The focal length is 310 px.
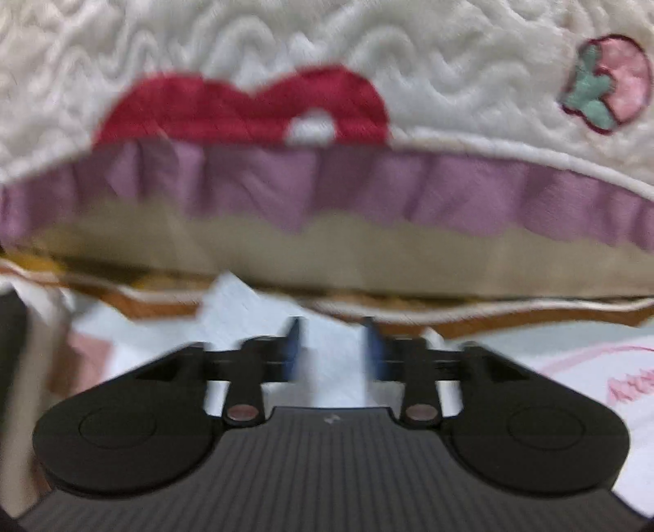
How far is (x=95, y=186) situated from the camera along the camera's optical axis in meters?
0.140

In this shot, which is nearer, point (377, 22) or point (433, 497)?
point (433, 497)

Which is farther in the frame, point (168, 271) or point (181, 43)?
point (168, 271)

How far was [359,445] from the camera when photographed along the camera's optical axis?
0.173ft

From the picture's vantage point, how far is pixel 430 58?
0.113 m

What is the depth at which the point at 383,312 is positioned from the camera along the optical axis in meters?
0.184

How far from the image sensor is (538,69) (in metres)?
0.108

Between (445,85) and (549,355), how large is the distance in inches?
6.28

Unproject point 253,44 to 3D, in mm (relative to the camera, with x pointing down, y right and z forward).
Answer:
(-93, -35, 106)

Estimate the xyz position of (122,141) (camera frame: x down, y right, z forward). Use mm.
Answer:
(-61, -111, 123)

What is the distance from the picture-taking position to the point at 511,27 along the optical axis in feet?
0.321

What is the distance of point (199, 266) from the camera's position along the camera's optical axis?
0.204 meters

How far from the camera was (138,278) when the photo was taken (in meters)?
0.213

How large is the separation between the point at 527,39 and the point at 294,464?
0.190 m

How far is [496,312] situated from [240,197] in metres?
0.167

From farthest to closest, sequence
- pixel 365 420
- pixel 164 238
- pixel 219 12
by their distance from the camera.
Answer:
pixel 164 238 > pixel 219 12 > pixel 365 420

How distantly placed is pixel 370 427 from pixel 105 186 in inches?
7.23

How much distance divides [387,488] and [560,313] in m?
0.184

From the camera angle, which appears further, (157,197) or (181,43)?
(157,197)

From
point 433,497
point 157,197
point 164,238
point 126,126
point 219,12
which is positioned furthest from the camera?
point 164,238

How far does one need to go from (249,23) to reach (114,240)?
17.2 cm

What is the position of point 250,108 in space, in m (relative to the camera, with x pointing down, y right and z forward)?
(-0.067, -0.038, 0.123)

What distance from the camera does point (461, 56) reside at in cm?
11.1
